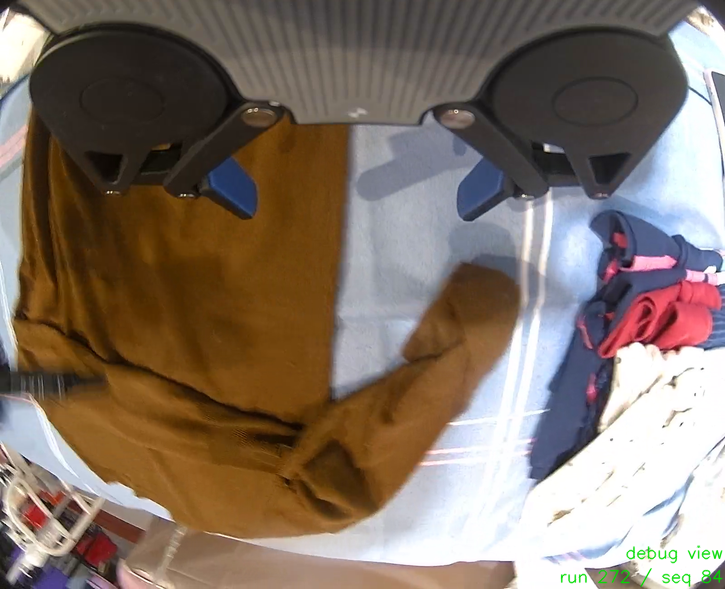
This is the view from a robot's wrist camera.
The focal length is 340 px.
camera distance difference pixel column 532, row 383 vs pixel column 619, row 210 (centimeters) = 6
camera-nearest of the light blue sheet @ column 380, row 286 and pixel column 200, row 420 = light blue sheet @ column 380, row 286
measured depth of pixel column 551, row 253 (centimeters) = 19
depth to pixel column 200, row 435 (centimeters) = 26
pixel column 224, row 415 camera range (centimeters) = 25
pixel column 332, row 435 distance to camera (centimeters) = 24
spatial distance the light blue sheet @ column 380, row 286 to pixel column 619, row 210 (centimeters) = 17
